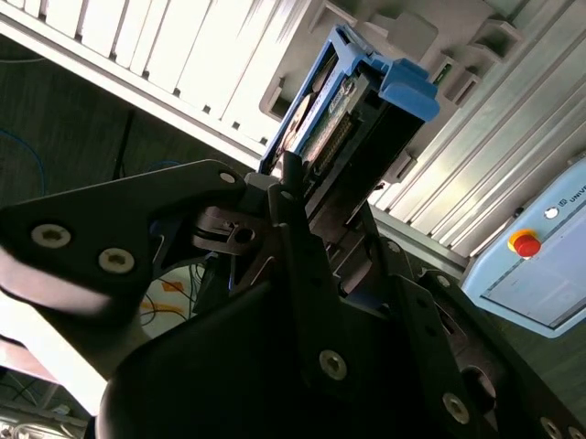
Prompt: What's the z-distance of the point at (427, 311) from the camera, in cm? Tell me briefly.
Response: The point at (427, 311) lies at roughly 9.1cm from the camera.

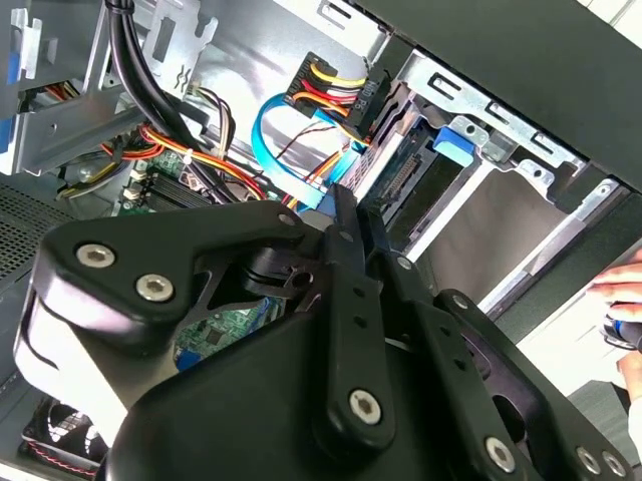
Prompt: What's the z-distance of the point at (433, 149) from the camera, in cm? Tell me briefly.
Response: The point at (433, 149) lies at roughly 17.3cm from the camera.

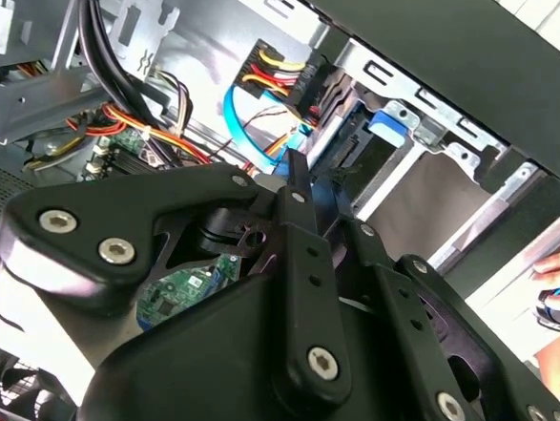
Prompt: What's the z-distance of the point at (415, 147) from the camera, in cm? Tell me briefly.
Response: The point at (415, 147) lies at roughly 17.8cm from the camera.

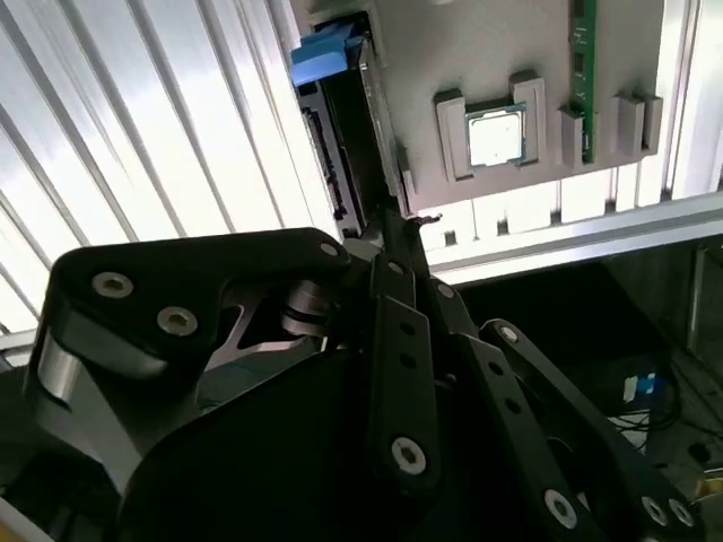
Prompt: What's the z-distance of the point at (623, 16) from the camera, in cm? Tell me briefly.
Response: The point at (623, 16) lies at roughly 25.3cm from the camera.

